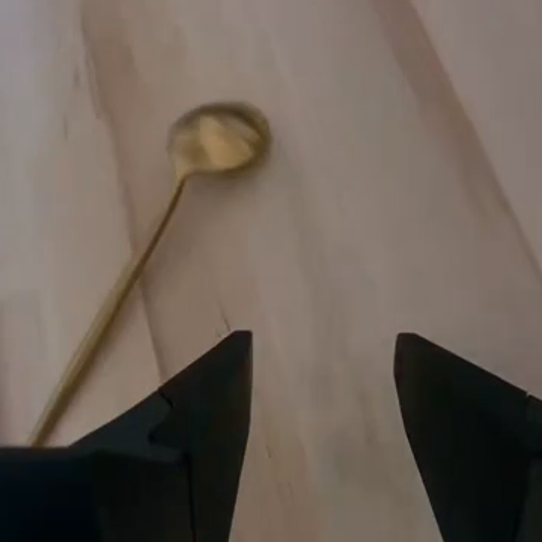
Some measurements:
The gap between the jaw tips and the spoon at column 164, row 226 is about 11.4 cm.
